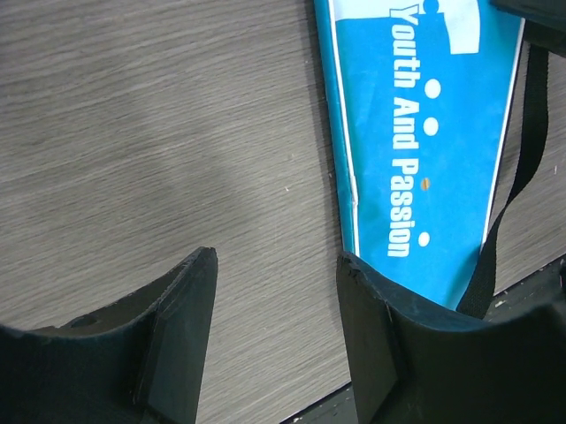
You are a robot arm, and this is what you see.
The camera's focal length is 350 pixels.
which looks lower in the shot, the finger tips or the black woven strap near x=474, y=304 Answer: The black woven strap near x=474, y=304.
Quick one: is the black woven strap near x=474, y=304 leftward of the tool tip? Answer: No.
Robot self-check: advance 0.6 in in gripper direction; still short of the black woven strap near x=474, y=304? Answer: Yes.
